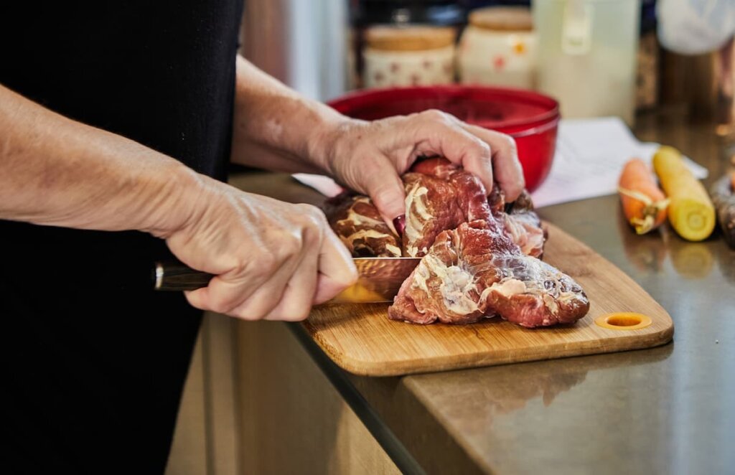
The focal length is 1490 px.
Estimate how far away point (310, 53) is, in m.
1.539
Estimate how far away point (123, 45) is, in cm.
112.9
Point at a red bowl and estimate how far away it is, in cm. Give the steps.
Location: (473, 110)
Edges: (330, 101), (555, 132)
Size in the image = √((555 − 330)² + (132 − 101)²) = 227 px
Actual size ≈ 22.0 cm
Distance from the camera = focal length × actual size / size in the image = 1490 × 22.0 / 227 = 144.4 cm
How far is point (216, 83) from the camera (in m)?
1.205
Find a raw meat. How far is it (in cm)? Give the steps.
Location: (464, 251)
Edges: (340, 196), (587, 308)
Size in the image = √((587 − 340)² + (308 − 196)²) = 271 px
Actual size ≈ 20.3 cm
Distance from the camera = focal length × actual size / size in the image = 1490 × 20.3 / 271 = 111.6 cm
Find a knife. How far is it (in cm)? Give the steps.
Location: (362, 290)
Edges: (153, 277), (406, 277)
Size in the image = 406 − 153 = 253 px
Actual size ≈ 19.0 cm
Distance from the camera = focal length × actual size / size in the image = 1490 × 19.0 / 253 = 111.9 cm
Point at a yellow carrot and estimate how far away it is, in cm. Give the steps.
Location: (684, 196)
Edges: (662, 146), (703, 239)
Size in the image = √((703 − 662)² + (239 − 146)²) = 102 px
Actual size ≈ 8.9 cm
Distance from the camera = focal length × actual size / size in the image = 1490 × 8.9 / 102 = 130.0 cm
